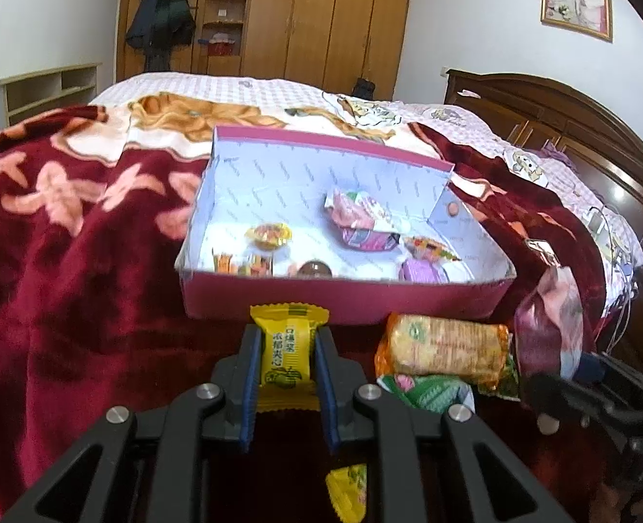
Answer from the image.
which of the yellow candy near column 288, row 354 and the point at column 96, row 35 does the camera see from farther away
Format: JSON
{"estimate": "point at column 96, row 35"}

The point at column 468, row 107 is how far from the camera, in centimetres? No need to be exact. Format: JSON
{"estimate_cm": 174}

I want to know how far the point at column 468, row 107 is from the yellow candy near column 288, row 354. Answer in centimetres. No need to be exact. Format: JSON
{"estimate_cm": 227}

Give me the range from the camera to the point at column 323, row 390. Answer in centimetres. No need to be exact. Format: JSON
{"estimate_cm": 9}

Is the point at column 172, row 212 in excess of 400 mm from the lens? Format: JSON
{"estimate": false}

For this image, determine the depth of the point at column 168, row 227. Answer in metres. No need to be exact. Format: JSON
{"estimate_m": 0.24}

